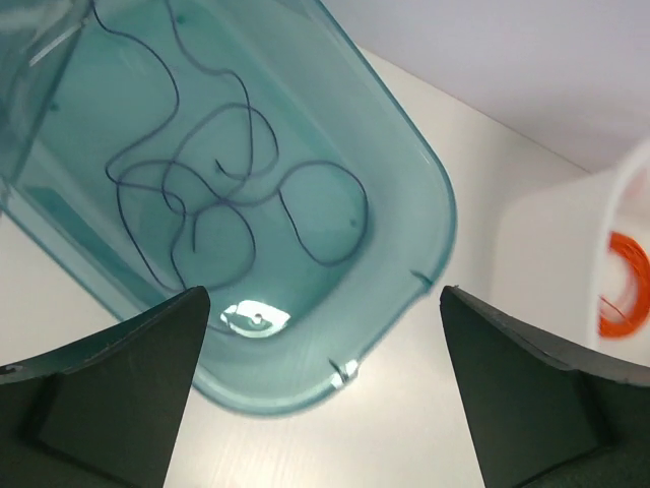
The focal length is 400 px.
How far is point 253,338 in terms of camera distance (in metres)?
0.36

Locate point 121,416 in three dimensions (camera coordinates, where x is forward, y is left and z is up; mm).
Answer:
(90, 43, -37)

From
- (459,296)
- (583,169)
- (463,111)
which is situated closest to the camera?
(459,296)

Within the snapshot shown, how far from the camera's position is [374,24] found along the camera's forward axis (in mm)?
361

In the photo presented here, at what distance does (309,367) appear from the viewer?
1.031ft

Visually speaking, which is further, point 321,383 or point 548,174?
point 548,174

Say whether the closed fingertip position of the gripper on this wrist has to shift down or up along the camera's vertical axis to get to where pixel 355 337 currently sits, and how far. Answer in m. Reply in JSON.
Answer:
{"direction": "down", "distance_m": 0.048}

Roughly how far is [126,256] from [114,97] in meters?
0.13

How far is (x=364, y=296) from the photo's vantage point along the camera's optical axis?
13.78 inches

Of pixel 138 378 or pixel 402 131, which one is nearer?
pixel 138 378

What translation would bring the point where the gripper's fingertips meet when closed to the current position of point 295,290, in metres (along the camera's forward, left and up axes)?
(0.221, 0.015, -0.017)

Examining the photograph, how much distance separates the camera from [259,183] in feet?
1.19

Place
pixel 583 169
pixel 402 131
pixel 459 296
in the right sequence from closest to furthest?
pixel 459 296
pixel 402 131
pixel 583 169

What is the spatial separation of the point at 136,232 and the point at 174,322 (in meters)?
0.24

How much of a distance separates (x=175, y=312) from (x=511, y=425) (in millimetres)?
96

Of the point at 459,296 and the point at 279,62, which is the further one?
the point at 279,62

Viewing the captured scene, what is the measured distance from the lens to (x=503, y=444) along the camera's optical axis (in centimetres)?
9.7

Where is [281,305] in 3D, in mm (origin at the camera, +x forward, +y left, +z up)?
(367, 29, -48)

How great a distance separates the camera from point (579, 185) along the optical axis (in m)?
0.34

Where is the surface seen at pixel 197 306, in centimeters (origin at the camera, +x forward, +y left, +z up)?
(13.9, 4.0, -1.9)

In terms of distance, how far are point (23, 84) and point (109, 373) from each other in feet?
1.09

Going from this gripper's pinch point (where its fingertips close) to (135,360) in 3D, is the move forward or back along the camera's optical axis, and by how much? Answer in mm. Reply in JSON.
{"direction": "back", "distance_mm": 53}

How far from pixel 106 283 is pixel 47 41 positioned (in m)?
0.22

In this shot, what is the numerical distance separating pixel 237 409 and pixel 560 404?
236 mm

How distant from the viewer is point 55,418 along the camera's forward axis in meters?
0.07

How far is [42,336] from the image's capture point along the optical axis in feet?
1.05

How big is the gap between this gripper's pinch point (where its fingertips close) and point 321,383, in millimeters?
165
